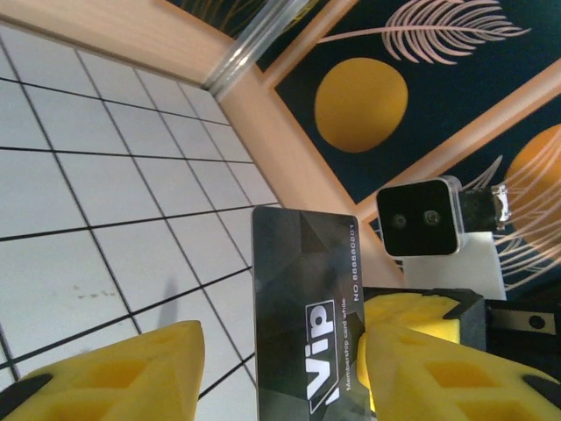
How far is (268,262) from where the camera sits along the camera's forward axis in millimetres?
93

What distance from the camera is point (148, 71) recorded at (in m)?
0.634

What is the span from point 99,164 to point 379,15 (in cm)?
55.0

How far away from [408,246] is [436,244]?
1.6 centimetres

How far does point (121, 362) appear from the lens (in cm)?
7.1

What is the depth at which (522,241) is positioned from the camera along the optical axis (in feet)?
1.804

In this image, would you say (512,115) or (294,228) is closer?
(294,228)

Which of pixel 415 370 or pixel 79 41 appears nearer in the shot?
pixel 415 370

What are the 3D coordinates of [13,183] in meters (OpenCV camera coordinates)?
(-0.249, -0.027, 0.322)

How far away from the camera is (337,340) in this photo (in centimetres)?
10.9

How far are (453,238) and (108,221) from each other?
1.110 ft

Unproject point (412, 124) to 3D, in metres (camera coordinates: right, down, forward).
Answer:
(0.240, -0.157, 0.621)

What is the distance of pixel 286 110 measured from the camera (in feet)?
2.414

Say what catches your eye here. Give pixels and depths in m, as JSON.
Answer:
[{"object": "dark credit card", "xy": [307, 315], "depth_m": 0.100}]

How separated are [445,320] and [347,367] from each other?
0.042 metres

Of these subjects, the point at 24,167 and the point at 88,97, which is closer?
the point at 24,167

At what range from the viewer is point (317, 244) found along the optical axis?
107 millimetres

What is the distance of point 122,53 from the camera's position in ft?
1.967
